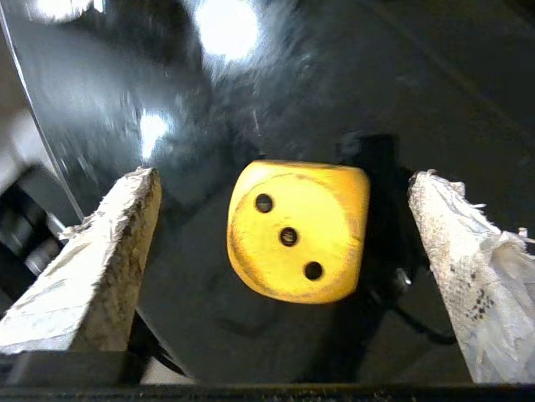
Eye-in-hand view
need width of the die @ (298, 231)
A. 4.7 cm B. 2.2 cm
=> A
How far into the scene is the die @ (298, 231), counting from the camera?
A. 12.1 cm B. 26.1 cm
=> A
